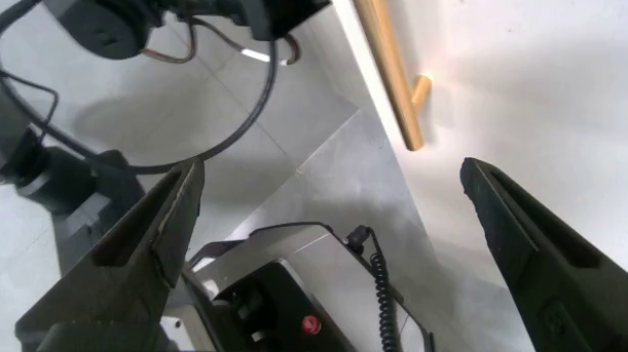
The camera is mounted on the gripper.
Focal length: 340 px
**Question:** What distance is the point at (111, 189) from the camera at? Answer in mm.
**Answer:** 558 millimeters

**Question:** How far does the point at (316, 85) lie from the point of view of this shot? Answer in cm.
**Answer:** 82.0 centimeters

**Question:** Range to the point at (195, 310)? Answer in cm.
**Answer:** 47.1 centimeters

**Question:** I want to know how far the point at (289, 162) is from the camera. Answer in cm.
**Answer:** 93.9 centimeters

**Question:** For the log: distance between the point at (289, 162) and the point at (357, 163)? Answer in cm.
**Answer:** 18.8 centimeters

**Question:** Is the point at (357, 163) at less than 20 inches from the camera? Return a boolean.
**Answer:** False

